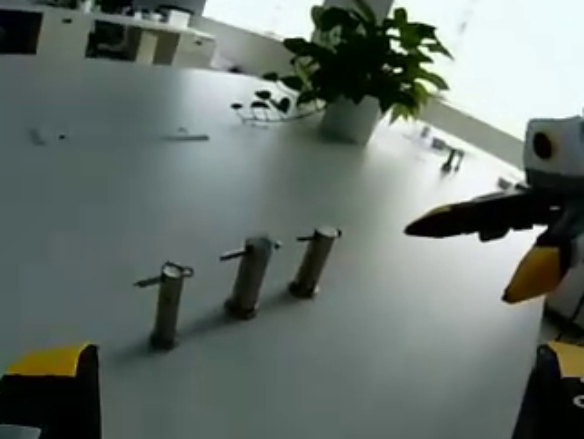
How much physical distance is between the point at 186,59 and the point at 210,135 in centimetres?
284.1

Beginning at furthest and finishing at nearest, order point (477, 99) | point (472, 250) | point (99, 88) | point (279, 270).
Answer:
point (477, 99)
point (99, 88)
point (472, 250)
point (279, 270)

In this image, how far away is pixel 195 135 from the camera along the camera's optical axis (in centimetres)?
62.4

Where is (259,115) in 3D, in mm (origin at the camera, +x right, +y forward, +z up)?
(-79, 888, 245)

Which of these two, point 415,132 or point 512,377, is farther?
point 415,132

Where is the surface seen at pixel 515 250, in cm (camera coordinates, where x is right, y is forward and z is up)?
(41.0, 62.4, -6.5)

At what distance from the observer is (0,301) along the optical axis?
207 mm

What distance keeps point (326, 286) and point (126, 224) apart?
199mm

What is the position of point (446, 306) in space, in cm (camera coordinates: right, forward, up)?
(16.7, 38.9, -9.8)

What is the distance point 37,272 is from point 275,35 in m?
3.52

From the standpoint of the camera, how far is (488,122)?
7.156 feet

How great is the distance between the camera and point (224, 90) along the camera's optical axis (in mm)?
1047

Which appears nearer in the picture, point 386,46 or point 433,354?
point 433,354

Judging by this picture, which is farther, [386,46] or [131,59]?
[131,59]

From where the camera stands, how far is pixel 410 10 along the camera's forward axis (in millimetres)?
2385

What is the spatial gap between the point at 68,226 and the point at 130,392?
178 mm

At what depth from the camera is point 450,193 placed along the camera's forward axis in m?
0.82

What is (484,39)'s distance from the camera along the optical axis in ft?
6.85

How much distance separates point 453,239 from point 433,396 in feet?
1.19

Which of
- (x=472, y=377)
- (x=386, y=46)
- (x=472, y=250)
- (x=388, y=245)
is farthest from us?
(x=386, y=46)

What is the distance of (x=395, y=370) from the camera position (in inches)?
11.18

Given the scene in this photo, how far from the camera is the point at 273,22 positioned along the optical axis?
3.28m

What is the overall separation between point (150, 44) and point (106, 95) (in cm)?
309.8
